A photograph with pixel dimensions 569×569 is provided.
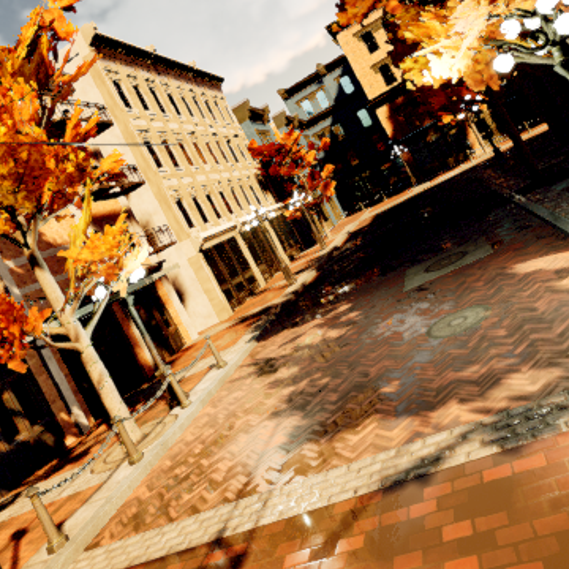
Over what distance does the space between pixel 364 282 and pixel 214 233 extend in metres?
10.2

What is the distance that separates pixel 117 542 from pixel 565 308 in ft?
20.9

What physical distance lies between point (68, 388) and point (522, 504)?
12604 mm

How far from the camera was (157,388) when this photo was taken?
14.7 m

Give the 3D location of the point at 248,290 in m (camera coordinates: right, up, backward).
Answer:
(-1.75, -0.16, -24.74)

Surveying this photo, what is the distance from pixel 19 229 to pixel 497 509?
8562 mm

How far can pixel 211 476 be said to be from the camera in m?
7.30

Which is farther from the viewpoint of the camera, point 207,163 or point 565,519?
point 207,163

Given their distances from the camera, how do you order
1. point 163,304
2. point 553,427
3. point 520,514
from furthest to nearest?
point 163,304, point 553,427, point 520,514

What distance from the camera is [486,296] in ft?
27.7

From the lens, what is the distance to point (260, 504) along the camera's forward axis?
586 cm

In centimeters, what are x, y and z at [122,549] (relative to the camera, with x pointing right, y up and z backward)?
(-199, -319, -657)

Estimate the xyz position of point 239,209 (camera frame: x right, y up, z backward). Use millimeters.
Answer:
(-2511, 4247, -27627)

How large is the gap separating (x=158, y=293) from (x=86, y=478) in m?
10.8

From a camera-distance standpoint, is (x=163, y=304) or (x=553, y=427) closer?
(x=553, y=427)

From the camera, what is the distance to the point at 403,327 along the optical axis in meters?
9.06

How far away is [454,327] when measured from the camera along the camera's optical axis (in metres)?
7.82

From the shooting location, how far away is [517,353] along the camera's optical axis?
6102 millimetres

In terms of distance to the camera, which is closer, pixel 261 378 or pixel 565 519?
pixel 565 519

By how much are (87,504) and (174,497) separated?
1.97m

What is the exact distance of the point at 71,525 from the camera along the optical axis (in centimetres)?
782

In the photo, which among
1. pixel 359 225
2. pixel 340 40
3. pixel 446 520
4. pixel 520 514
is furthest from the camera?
pixel 340 40

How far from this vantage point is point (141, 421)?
1193 centimetres
